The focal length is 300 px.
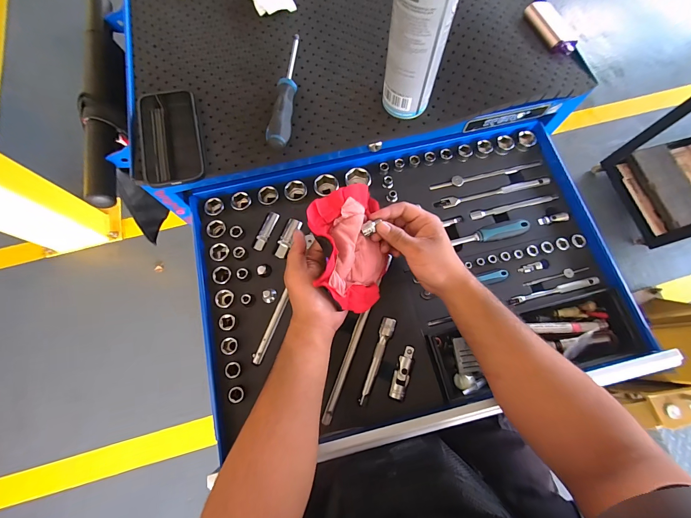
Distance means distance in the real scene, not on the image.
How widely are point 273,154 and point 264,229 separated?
11.7cm

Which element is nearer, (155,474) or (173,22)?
(173,22)

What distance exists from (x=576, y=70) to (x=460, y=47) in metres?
0.174

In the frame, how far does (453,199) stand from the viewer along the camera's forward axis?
49.2 cm

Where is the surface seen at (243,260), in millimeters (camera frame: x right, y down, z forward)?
(-153, 3, 459)

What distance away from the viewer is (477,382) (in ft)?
1.392

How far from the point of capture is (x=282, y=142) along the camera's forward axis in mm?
409

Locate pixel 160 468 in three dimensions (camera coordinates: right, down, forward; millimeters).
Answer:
(-957, 1082, 1574)

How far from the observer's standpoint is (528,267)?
0.459m

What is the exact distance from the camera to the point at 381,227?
38.3cm

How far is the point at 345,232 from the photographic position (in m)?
0.368

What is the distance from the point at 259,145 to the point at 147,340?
5.980 ft

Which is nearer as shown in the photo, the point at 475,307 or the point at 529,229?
the point at 475,307

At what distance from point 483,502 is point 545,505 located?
3.79 inches

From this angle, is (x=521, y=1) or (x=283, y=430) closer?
(x=283, y=430)

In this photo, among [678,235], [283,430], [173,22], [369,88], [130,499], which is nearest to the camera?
[283,430]

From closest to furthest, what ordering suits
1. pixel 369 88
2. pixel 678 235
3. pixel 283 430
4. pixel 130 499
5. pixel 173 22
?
pixel 283 430, pixel 369 88, pixel 173 22, pixel 678 235, pixel 130 499

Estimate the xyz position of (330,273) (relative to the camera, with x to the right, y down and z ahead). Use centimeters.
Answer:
(-1.7, 1.7, 35.1)

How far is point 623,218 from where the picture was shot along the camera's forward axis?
141.9cm

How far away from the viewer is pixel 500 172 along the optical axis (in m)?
0.511

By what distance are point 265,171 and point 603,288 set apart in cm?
55.0

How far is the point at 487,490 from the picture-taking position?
0.389m

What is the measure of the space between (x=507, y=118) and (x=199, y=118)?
467 mm
